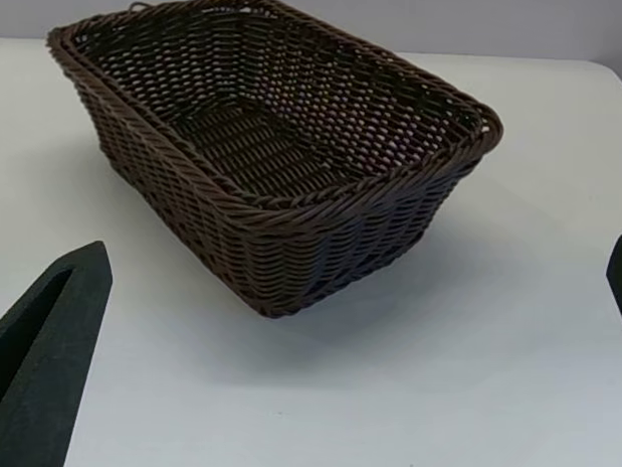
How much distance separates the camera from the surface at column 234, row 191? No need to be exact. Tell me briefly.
Approximately 13 inches.
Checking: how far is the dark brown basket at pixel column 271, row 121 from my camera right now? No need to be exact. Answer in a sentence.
Its depth is about 22 inches.
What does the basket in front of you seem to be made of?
Woven wicker or plastic rattan
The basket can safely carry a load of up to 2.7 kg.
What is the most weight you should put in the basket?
2.7 kg
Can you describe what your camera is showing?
An empty dark brown woven basket sits on a white surface, with parts of dark gripper fingers showing at the left and right edges.
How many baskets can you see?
There is one basket in view.
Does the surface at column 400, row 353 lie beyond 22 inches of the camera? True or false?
False.
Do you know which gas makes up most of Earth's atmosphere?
Nitrogen
